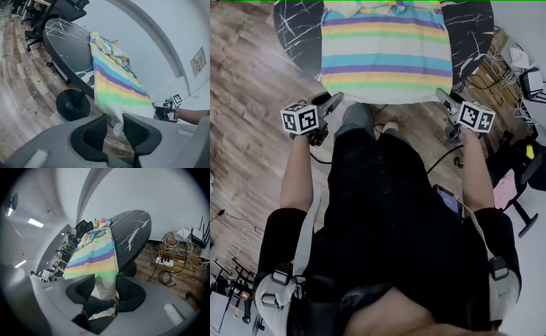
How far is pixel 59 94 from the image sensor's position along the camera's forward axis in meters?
0.71

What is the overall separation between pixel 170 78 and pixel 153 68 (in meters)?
0.48

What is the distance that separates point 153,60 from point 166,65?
292mm

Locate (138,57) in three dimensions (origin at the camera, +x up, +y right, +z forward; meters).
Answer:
(0.441, 0.554, 0.923)

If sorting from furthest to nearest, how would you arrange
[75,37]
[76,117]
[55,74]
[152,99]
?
[152,99], [55,74], [76,117], [75,37]

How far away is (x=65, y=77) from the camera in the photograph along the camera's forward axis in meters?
0.80

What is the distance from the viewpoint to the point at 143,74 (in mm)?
1013

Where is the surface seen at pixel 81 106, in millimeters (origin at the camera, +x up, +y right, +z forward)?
(-288, -309, 776)

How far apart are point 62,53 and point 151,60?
1.21 meters

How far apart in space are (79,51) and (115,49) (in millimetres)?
249

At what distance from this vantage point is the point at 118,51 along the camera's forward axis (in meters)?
0.32

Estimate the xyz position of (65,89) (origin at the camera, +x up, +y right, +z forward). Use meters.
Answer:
(-0.069, -0.540, 0.812)

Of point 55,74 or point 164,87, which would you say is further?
point 164,87

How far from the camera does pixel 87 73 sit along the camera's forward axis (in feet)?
0.33

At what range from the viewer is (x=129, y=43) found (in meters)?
0.87

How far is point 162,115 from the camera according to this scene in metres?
0.27

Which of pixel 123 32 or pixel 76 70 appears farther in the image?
pixel 123 32

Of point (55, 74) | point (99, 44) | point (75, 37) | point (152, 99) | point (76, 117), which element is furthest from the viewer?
point (152, 99)

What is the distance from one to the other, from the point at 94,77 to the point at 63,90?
0.86 metres

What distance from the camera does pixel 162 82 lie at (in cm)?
95.4

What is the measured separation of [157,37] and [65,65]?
4.271ft

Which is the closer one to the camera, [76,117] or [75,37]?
[75,37]

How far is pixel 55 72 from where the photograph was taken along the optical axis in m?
0.84
